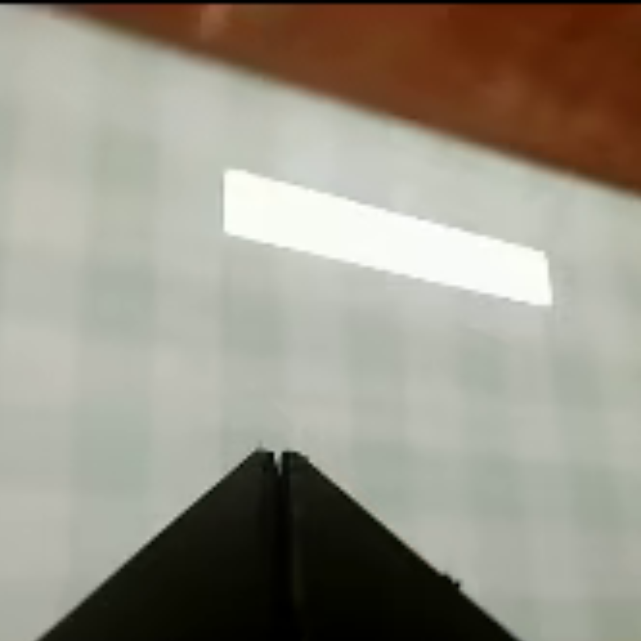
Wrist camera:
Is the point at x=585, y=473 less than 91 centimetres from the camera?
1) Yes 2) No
1
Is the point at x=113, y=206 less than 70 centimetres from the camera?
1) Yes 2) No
1
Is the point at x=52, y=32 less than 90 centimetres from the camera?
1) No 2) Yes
2
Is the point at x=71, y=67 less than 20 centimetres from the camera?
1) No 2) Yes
1
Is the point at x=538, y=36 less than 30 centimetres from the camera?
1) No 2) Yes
1
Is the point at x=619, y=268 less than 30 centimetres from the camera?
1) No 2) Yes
1
